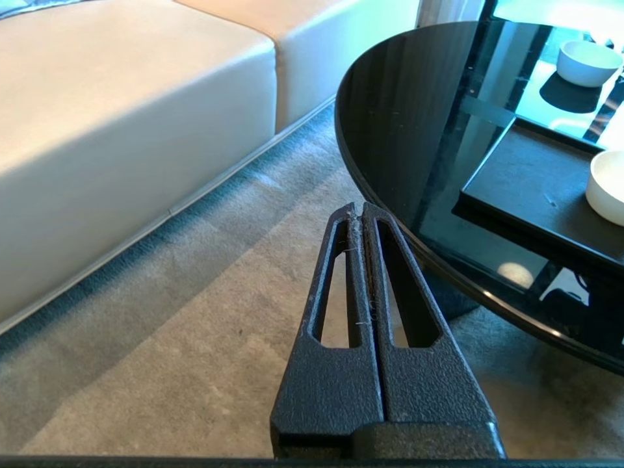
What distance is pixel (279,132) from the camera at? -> Somewhere near 1196 mm.
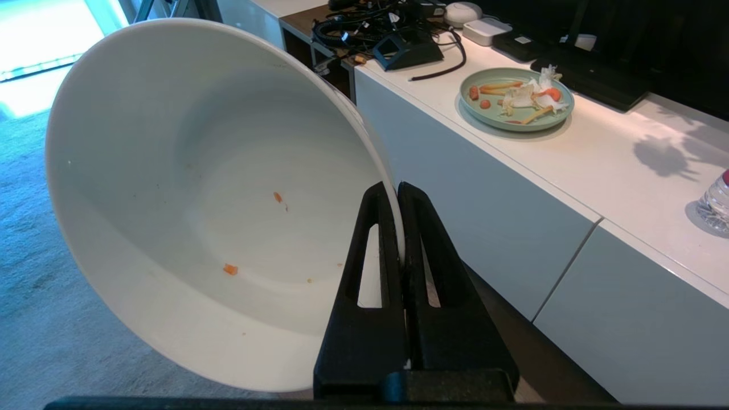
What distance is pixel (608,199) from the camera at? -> Somewhere near 516 mm.
